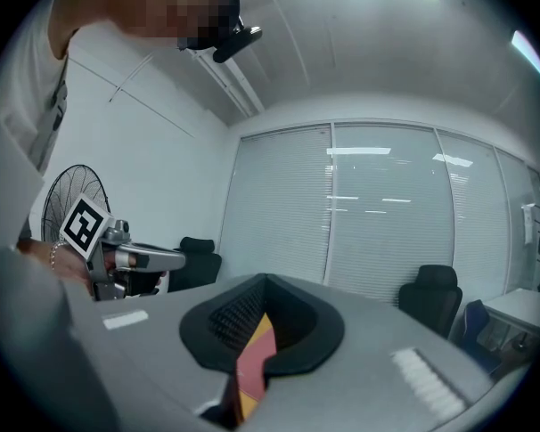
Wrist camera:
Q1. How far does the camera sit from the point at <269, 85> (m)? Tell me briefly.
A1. Measured from the camera, the point at <269, 85> is 1.514 metres away.

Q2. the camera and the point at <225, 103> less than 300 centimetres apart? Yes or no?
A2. Yes.

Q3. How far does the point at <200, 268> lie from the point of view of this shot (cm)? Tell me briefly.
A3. In camera coordinates, the point at <200, 268> has a depth of 120.9 centimetres.

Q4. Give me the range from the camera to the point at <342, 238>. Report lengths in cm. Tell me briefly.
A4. The camera is separated from the point at <342, 238> by 97.0 centimetres.

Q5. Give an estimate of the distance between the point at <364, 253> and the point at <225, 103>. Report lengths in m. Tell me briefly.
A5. From the point at <364, 253> to the point at <225, 103> it is 2.463 metres.

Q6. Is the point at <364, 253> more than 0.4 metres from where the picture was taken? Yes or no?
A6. Yes.

